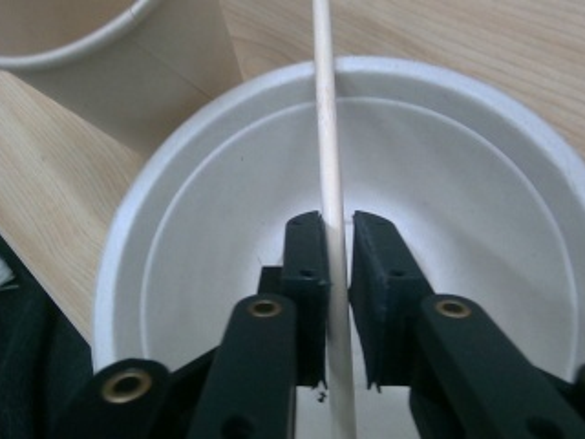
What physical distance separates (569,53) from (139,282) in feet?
0.60

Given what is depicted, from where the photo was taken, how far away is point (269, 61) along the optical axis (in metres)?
0.19

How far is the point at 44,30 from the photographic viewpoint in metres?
0.14

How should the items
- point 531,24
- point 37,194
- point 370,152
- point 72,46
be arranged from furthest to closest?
point 37,194, point 531,24, point 370,152, point 72,46

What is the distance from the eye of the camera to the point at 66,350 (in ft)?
0.69

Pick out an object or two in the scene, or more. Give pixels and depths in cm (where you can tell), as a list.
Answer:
- thin wooden stick (324,117)
- white bowl (483,183): 12.0 cm

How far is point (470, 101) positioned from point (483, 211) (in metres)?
0.04

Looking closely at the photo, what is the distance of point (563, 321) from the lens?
101mm

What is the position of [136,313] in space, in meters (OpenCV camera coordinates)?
(-0.045, 0.027, 0.116)

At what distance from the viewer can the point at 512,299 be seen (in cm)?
11.9

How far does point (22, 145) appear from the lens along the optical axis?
19.9 centimetres

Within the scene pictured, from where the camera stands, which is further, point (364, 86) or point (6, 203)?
point (6, 203)

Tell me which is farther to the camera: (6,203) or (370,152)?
(6,203)

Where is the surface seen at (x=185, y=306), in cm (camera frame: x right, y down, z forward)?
(-3.5, 2.8, 13.1)

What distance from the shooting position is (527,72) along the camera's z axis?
0.518ft

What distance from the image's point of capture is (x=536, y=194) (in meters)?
0.10

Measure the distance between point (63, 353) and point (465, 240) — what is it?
0.20m

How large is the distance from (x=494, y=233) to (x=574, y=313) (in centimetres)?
3.3
